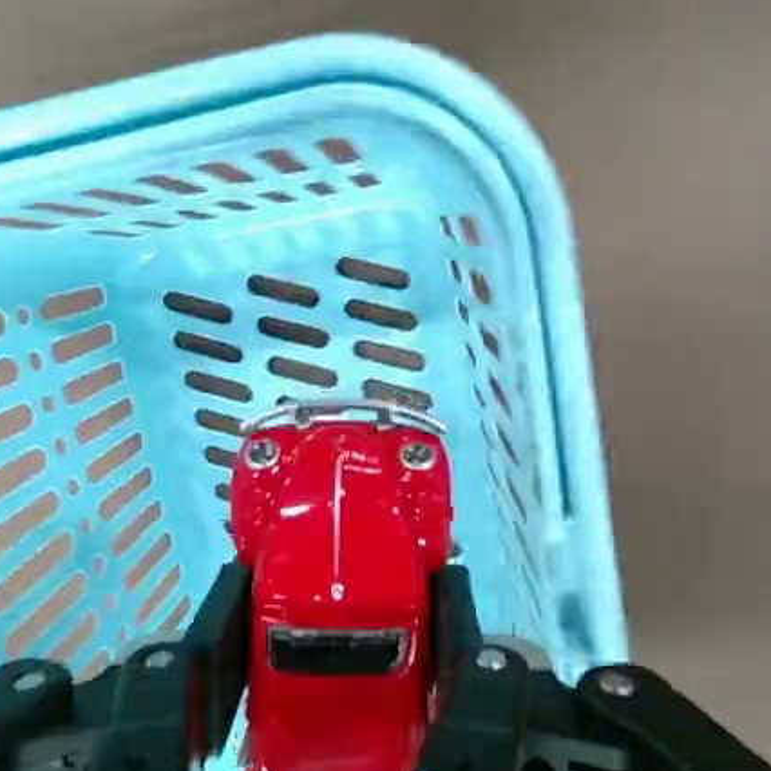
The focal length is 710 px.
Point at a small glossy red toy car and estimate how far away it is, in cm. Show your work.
Position in the image: (339, 529)
Edges: (254, 599), (429, 599)
Span in the image = 429 - 254 = 175 px
True span ≈ 3.3 cm
Distance = focal length × true span / span in the image = 710 × 3.3 / 175 = 13.4 cm
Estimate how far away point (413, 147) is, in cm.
19.1
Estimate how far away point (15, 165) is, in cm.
18.7
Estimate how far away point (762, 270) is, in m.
0.344
